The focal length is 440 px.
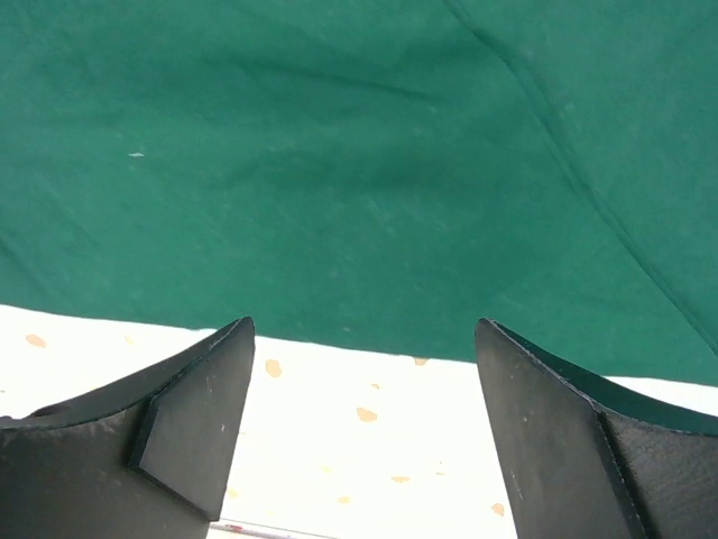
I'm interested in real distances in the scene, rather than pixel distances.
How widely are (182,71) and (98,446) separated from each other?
20.8 cm

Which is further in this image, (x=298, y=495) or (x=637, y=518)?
(x=298, y=495)

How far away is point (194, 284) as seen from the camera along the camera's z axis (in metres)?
0.27

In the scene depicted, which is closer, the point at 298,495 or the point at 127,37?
the point at 127,37

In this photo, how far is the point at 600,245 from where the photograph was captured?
0.25 metres

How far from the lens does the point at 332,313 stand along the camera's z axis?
264mm

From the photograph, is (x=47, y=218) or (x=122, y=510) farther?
(x=47, y=218)

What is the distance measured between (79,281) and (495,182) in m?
0.29

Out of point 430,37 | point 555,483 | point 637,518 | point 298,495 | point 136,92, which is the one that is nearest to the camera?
point 637,518

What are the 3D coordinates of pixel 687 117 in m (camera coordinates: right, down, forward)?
(0.159, -0.079, 0.217)

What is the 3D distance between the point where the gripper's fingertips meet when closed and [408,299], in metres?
0.12

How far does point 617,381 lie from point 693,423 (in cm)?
24.8

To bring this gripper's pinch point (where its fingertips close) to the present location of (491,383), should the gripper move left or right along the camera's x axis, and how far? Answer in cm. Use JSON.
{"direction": "right", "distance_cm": 3.8}

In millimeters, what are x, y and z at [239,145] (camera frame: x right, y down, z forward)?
(-66, -67, 226)

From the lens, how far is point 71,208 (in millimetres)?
284

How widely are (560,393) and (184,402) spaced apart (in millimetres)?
77

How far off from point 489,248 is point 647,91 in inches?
4.25

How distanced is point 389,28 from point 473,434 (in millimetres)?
269

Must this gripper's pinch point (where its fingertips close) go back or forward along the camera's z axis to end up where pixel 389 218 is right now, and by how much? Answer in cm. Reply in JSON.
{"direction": "forward", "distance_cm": 8.8}

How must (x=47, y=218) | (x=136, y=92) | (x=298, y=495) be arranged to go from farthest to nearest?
(x=298, y=495), (x=47, y=218), (x=136, y=92)

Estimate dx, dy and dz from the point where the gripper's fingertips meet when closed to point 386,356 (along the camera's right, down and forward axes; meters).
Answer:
(0.014, 0.037, 0.155)

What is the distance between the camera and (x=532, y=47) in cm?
21.3

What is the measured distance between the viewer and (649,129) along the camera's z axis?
0.726 feet

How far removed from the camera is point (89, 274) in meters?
0.30

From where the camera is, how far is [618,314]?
26.0cm

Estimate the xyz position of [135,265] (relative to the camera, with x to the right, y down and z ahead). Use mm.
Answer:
(-149, -7, 281)

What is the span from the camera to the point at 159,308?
0.29 m
